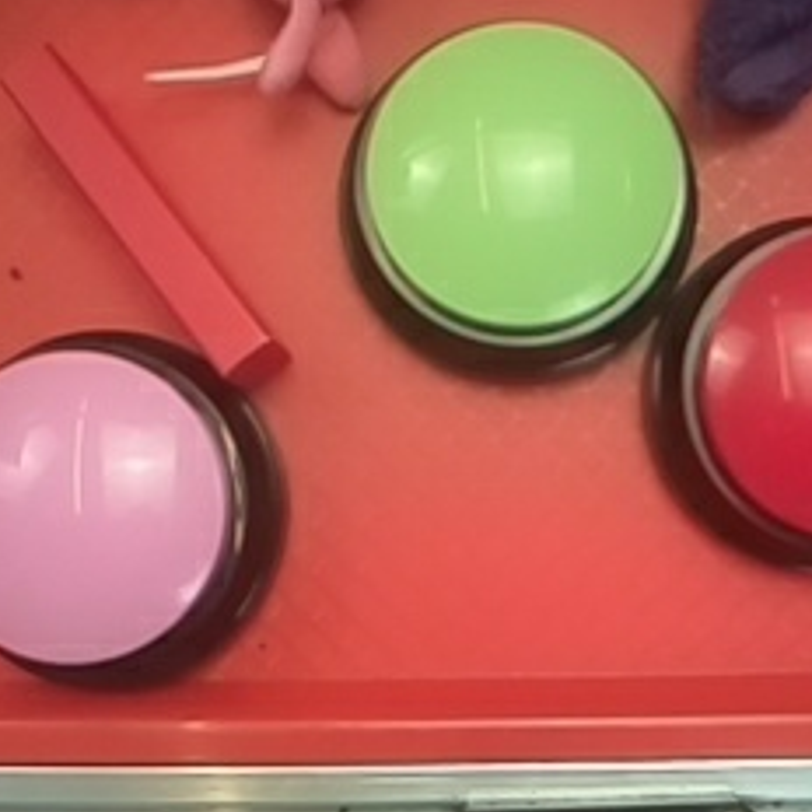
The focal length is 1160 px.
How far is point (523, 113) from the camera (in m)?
0.27
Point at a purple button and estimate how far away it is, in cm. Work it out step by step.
Location: (75, 477)
Edge pixels: (66, 350), (90, 664)
Size in the image = √((90 − 66)² + (664 − 350)²) = 315 px
Physical size ≈ 7.2 cm
Depth = focal length × physical size ÷ size in the image = 1160 × 7.2 ÷ 315 = 26.5 cm
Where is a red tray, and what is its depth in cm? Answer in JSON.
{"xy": [495, 596], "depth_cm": 29.3}
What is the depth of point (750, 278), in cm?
27.0
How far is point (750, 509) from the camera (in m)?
0.27
